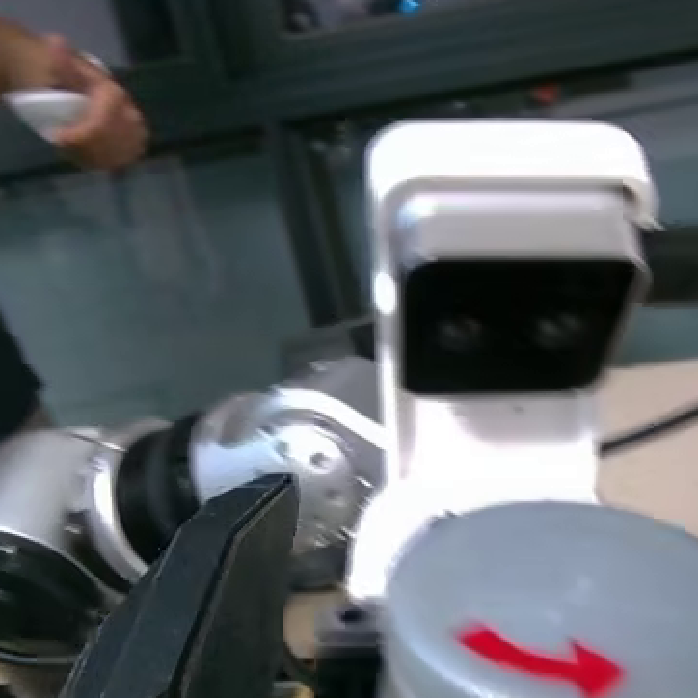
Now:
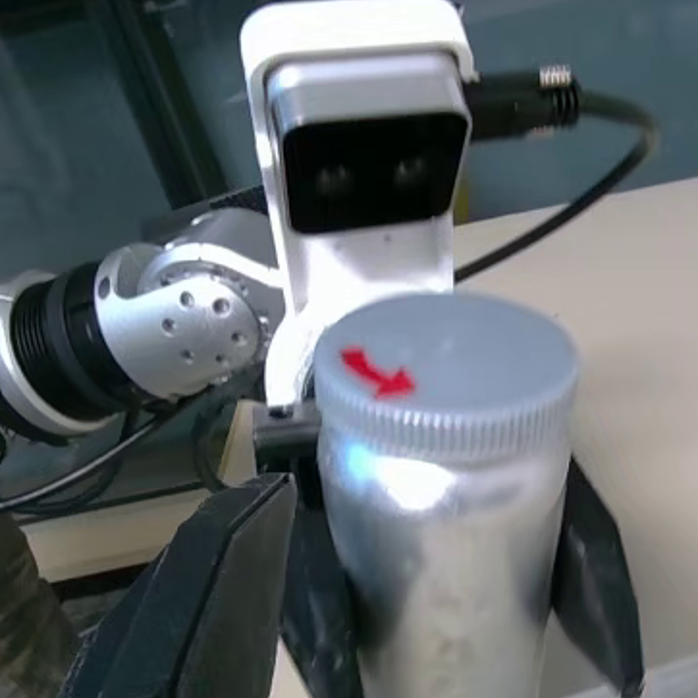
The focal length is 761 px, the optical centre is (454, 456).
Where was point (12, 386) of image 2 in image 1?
[109, 541]
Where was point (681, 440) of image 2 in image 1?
out of view
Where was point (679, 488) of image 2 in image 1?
out of view
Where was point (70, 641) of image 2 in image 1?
out of view
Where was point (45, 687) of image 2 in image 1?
out of view
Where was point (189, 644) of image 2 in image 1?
on the gripper
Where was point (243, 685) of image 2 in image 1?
on the gripper
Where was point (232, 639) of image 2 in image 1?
on the gripper
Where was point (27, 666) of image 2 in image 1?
out of view
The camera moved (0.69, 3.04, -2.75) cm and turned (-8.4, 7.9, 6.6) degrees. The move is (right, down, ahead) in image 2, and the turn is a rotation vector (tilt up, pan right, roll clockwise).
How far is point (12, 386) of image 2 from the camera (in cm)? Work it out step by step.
Same point in image 1: (109, 541)
Lens distortion: small
Corrected for the turn = (109, 541) rotated by (8.4, -7.9, -6.6) degrees = (-16, 479)
Disparity in y = 479 - 386 = 93 px
Pixels from centre = 479 - 456 = 23 px
Depth = (focal length · move down - pixels from centre · move ahead) / disparity = (761 · 3.04 - 23 · (-2.75)) / 93 = (2313.44 - (-63.25)) / 93 = 2376.69 / 93 = 25.6 cm
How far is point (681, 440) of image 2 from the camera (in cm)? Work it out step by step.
Same point in image 1: out of view, so can't triangulate
Estimated depth ≈ 41.1 cm
